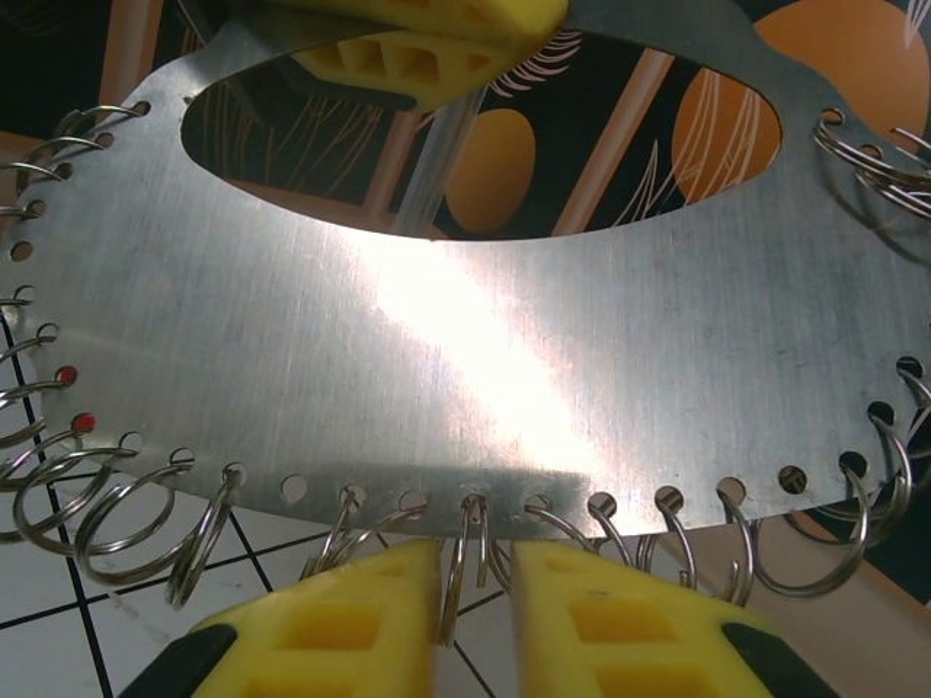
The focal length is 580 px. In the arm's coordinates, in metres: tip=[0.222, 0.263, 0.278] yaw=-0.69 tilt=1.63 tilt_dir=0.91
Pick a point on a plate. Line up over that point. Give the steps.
Plate: pixel (480, 349)
Spot straight below the gripper: (477, 567)
Error right in the image ~ -0.011 m
Error up in the image ~ 0.020 m
Image right, in the arm's axes = (cos(yaw), sin(yaw)) = (cos(-0.69), sin(-0.69)) = (0.771, -0.637)
Image up, in the arm's axes = (-sin(yaw), cos(yaw)) = (0.637, 0.771)
Move = error right * image right + error up * image up = -0.011 * (0.771, -0.637) + 0.020 * (0.637, 0.771) = (0.004, 0.022) m
New position = tip + move = (0.222, 0.263) + (0.004, 0.022) = (0.226, 0.285) m
Length of the move = sqrt(0.004**2 + 0.022**2) = 0.022 m
Lined up to begin with (within 0.02 m)? 0.022 >= 0.02, so no
